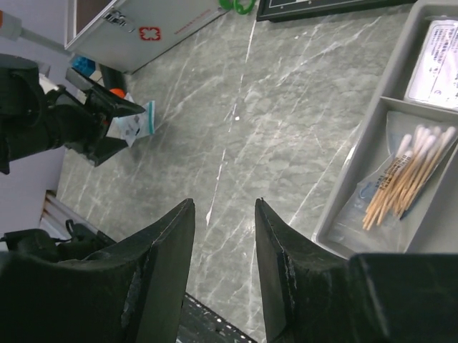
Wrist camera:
Q1. For the next grasp on the grey tray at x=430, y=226, shift left or shift right?
A1. right

Q2. How deep is the grey tray relative to the fingertips, in the gripper's pointing direction?
A2. 1.3 inches

